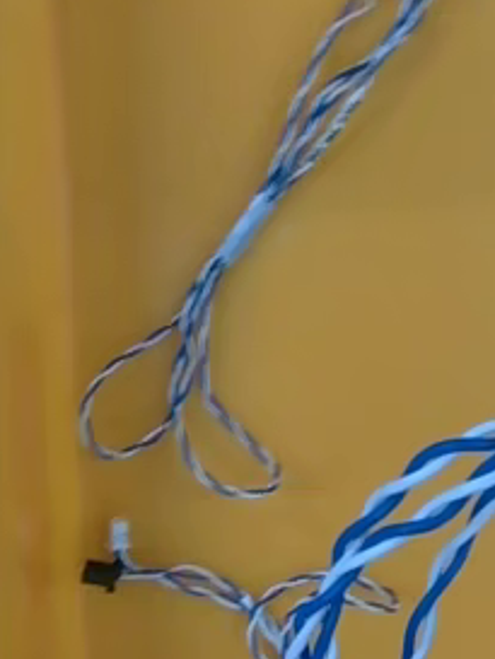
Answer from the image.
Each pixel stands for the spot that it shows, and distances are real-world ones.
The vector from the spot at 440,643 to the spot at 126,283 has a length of 0.132 m.
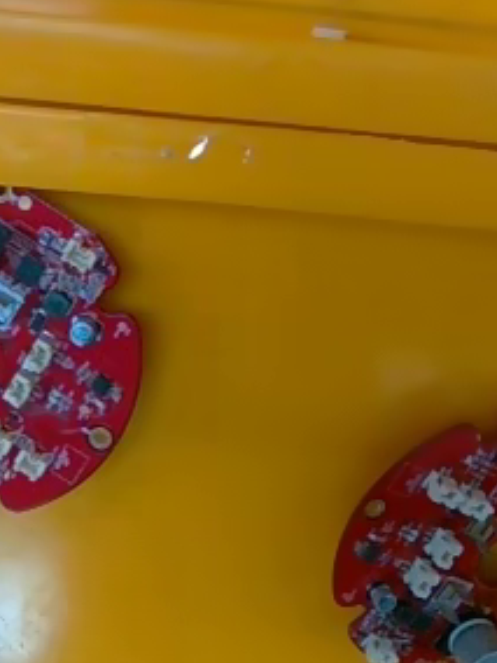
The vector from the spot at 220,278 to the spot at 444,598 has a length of 0.118 m.
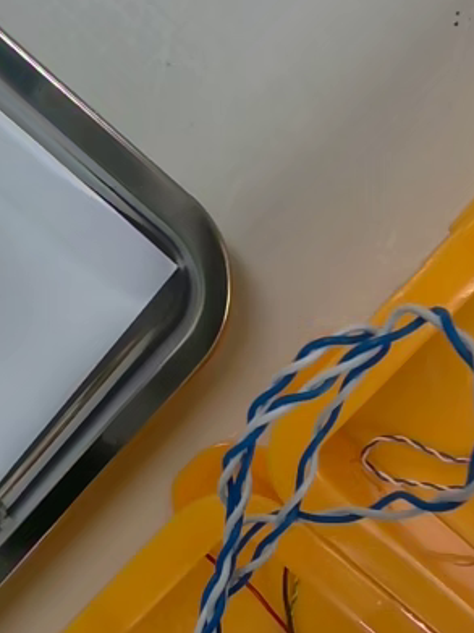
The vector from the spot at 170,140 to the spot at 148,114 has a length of 0.012 m.
